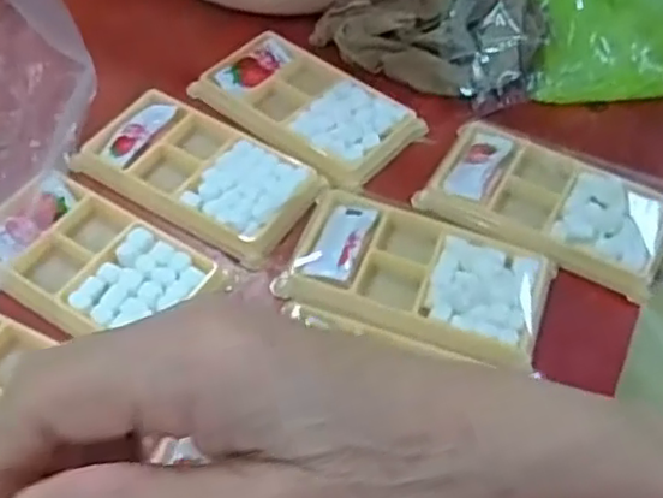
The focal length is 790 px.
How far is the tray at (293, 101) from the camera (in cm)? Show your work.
Endpoints: (225, 57), (393, 158)
Actual size ≈ 12.6 cm
Apparent size = √((393 - 225)² + (158 - 57)²) = 196 px
Distance = focal length × actual size / apparent size = 790 × 12.6 / 196 = 50.8 cm
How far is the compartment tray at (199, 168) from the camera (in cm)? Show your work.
Endpoints: (103, 127), (293, 227)
Actual size ≈ 12.8 cm
Apparent size = √((293 - 103)² + (227 - 127)²) = 215 px
Distance = focal length × actual size / apparent size = 790 × 12.8 / 215 = 47.0 cm
